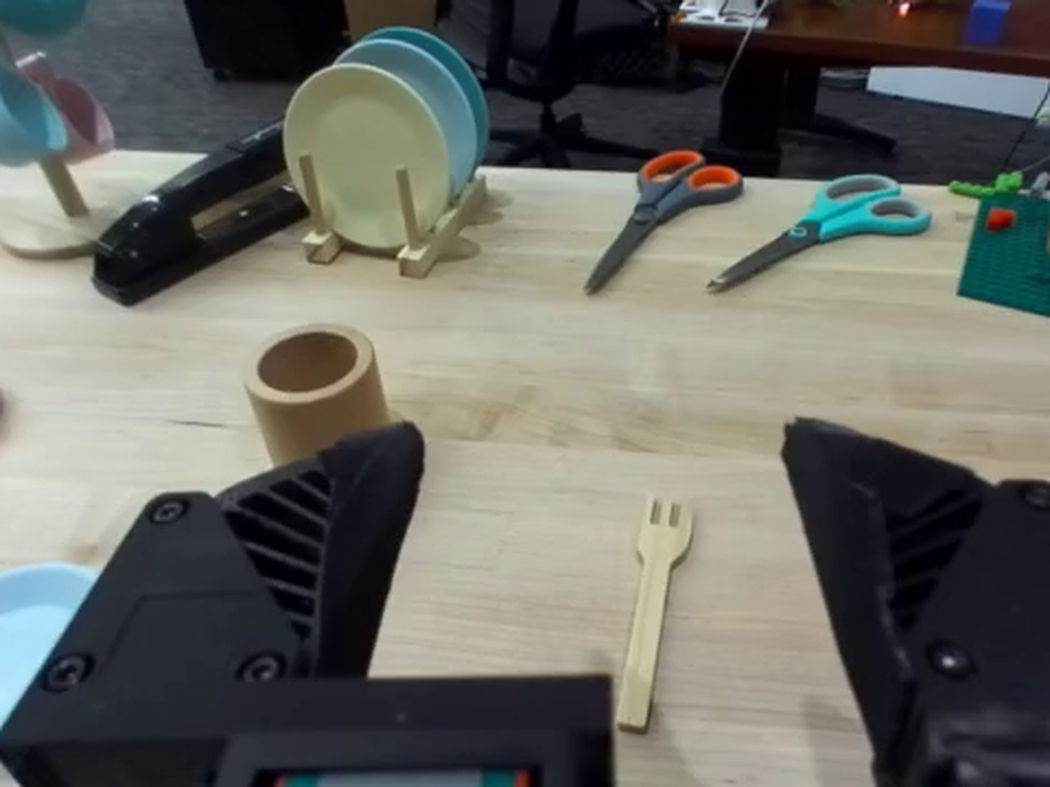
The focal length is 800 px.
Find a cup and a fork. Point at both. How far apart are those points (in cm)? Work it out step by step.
Cup: at (318, 392), depth ≈ 34.7 cm
Fork: at (652, 608), depth ≈ 32.7 cm
Difference across the image ≈ 16.9 cm
Depth difference = 34.7 − 32.7 = 2.0 cm
Total distance = √(difference across the image² + depth difference²) = √(16.9² + 2.0²) = 17.0 cm
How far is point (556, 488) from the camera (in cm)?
38.2
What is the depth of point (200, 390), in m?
0.43
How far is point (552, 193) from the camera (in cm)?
61.3
